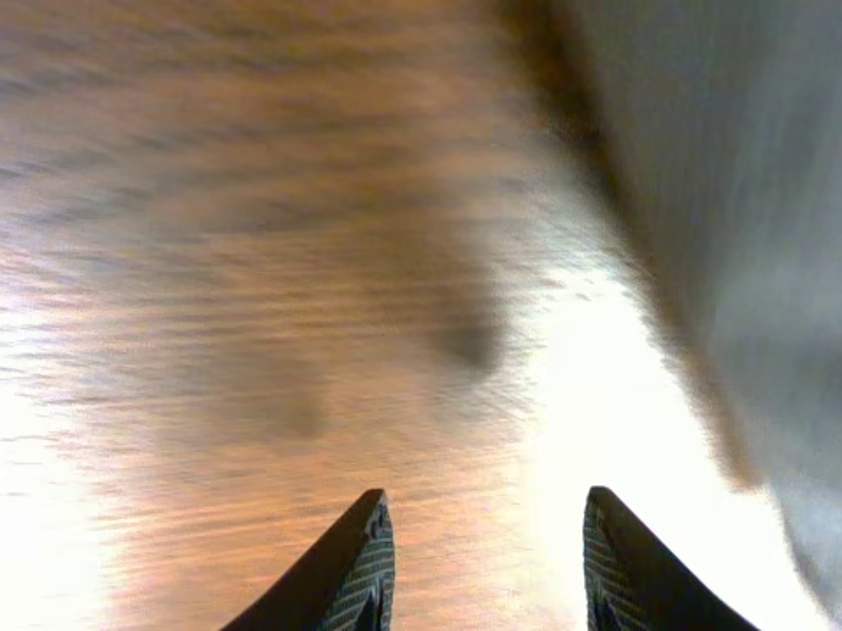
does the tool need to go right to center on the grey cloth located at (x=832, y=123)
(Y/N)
Y

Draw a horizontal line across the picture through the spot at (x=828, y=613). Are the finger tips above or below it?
Above

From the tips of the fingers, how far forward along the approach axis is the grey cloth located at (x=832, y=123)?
About 28 millimetres

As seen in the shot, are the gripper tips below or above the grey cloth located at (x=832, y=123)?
Below

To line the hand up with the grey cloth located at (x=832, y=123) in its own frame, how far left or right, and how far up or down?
Right 57 millimetres; up 60 millimetres

